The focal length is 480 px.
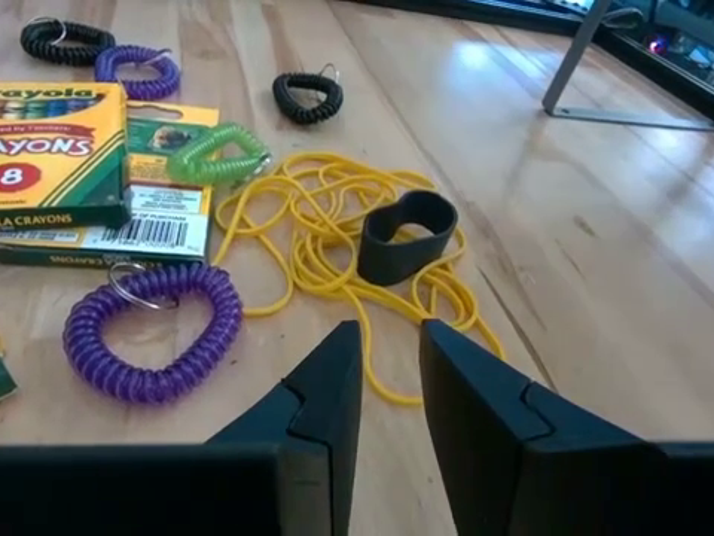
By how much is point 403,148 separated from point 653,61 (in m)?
0.417

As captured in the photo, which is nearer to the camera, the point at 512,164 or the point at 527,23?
the point at 512,164

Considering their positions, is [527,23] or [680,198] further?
[527,23]

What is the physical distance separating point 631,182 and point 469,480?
31.6cm

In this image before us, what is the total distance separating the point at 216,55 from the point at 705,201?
35.3 cm

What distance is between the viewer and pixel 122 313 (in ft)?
0.530

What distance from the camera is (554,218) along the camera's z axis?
0.890ft

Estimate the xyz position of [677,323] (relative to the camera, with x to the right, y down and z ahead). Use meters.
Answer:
(0.151, 0.026, 0.226)

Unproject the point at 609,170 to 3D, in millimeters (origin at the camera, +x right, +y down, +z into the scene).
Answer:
(174, -67, 333)

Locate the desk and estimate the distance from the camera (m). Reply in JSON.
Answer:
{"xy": [595, 255], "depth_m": 0.254}

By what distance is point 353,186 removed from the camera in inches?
9.56

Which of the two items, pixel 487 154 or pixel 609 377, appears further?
pixel 487 154

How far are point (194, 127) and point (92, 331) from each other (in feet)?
0.424

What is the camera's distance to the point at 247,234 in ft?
0.667

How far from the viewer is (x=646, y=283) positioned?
0.803ft

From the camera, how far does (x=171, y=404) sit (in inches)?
5.69

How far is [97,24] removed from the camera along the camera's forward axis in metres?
0.330

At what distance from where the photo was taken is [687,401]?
7.57 inches
